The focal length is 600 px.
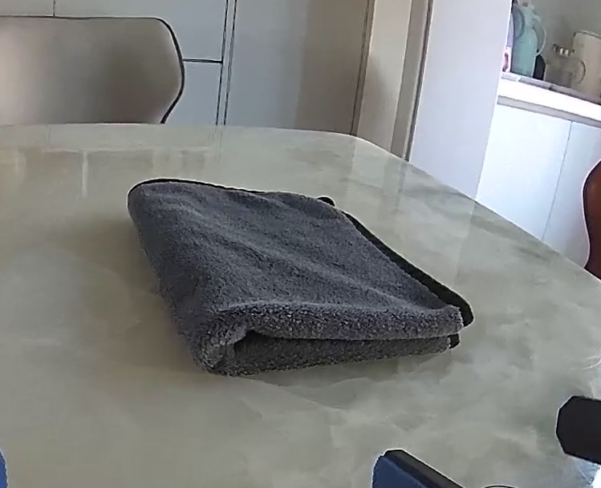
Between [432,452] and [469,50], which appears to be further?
[469,50]

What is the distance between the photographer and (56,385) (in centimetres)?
22.4

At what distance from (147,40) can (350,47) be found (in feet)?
1.99

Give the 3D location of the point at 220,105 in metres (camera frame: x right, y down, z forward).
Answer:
(-0.197, -0.359, 1.512)

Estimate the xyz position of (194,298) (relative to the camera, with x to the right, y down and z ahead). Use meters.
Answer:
(-0.046, 0.024, 0.260)

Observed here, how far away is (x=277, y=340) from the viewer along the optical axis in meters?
0.26

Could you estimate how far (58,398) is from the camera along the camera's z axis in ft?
0.71

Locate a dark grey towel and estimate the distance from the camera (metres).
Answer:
(290,273), 0.304 metres

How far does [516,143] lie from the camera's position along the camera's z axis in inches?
70.65

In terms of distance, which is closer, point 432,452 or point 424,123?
point 432,452

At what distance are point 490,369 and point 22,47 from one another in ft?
3.77

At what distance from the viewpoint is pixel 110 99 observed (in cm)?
120.2

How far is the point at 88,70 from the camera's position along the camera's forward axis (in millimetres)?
1174

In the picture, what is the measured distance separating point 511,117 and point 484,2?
44.7cm

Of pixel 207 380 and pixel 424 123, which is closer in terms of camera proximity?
pixel 207 380

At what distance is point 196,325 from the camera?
0.25m

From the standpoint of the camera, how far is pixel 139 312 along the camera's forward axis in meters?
0.29

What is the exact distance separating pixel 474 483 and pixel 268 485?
8.1 cm
